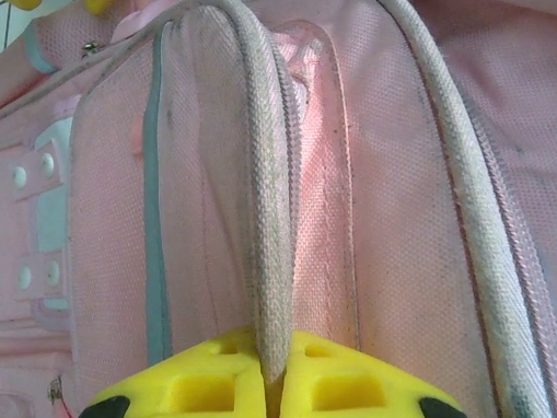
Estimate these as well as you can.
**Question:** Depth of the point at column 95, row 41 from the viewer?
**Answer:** 23.3 centimeters

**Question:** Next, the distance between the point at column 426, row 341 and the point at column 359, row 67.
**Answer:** 7.4 centimeters

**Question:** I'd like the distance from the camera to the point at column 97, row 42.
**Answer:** 23.3 centimeters

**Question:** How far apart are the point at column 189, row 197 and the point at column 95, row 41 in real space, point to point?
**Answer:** 16.3 centimeters

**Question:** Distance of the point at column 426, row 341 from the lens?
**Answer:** 9.9 centimeters

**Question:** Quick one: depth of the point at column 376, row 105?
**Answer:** 11.7 centimeters

